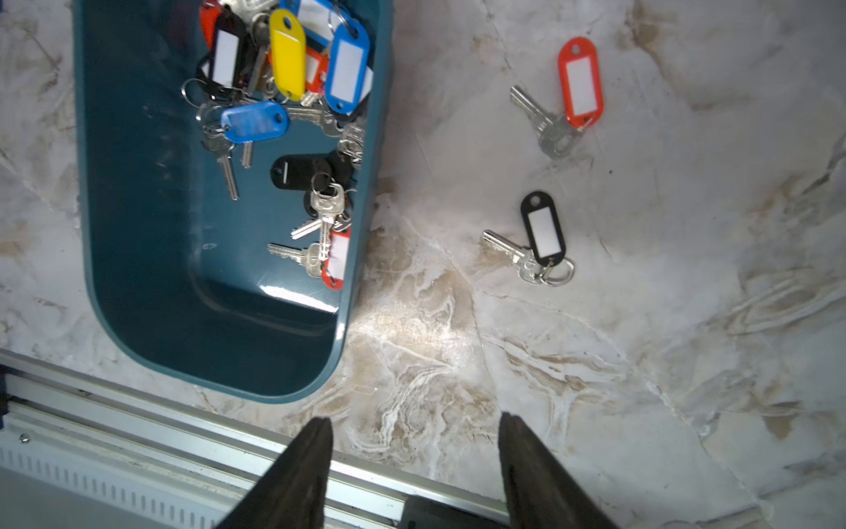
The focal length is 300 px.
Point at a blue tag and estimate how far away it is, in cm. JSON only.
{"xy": [257, 122], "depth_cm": 20.7}
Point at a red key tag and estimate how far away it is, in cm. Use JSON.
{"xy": [577, 57], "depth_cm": 18.1}
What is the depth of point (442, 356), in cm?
23.1
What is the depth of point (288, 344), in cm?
22.0
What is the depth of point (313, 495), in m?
0.081
